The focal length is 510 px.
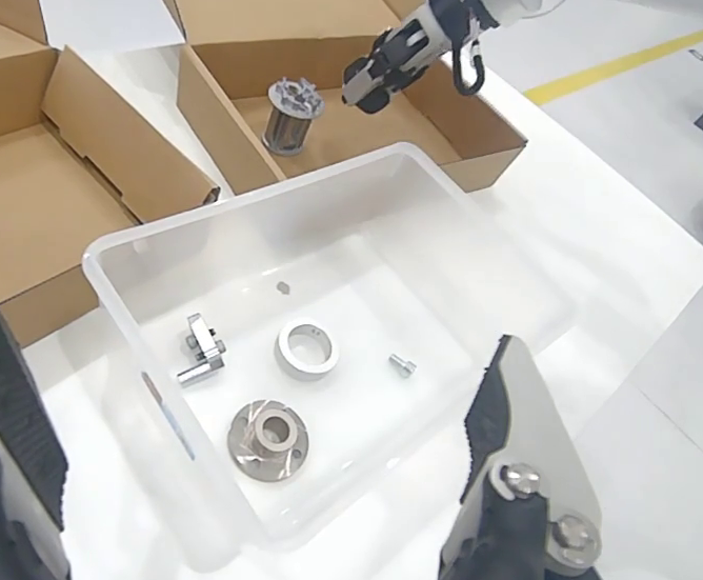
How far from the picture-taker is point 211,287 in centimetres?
39.4

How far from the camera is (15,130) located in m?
0.42

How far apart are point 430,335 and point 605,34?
3.56 meters

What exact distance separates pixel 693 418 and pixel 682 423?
4.9 cm

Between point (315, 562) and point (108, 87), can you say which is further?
point (108, 87)

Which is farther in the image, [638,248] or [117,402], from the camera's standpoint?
[638,248]

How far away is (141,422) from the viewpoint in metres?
0.32

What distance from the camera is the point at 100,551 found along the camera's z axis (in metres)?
0.27

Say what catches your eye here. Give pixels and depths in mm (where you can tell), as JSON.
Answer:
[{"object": "flanged disc", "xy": [270, 441], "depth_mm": 343}, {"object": "small bracket", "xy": [202, 355], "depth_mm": 353}, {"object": "metal ring", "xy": [305, 346]}, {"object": "clear plastic tray", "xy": [133, 252]}]

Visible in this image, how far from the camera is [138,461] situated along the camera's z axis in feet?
0.99

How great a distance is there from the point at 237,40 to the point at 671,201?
228.1 centimetres

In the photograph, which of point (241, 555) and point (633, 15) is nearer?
point (241, 555)

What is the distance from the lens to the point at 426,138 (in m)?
0.66

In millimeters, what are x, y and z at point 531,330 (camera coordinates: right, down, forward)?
(135, 31, 424)

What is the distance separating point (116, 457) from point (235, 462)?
0.261 ft

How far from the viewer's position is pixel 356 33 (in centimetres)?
62.0

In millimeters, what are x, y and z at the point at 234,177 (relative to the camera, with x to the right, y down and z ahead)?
(-106, -105, 460)

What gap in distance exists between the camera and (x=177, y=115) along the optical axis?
1.696 feet
